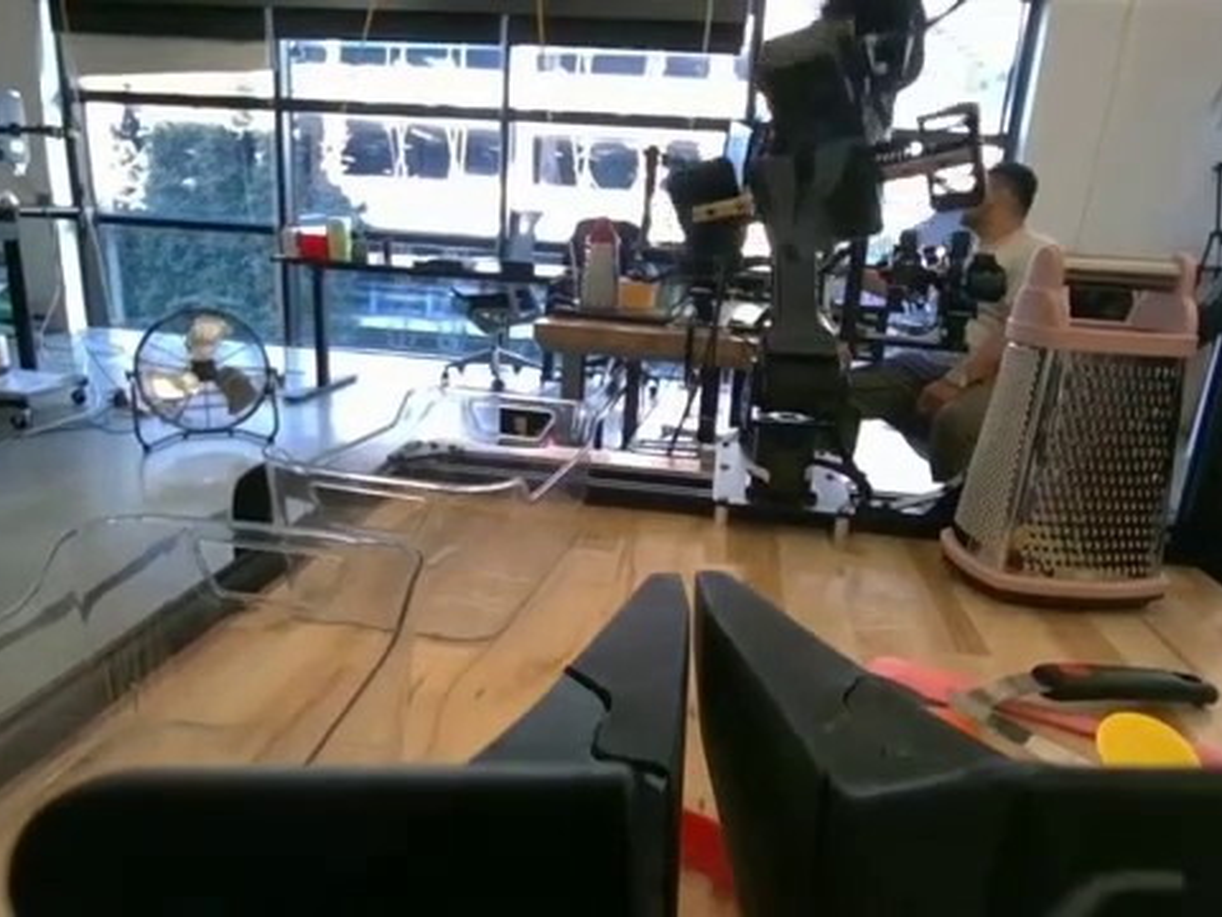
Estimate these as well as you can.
estimated width of the desk fan at (199,378) ... 0.68 m
estimated depth of the desk fan at (199,378) ... 3.99 m
sensor-to-yellow spoon at (1139,742) distance ... 0.39 m
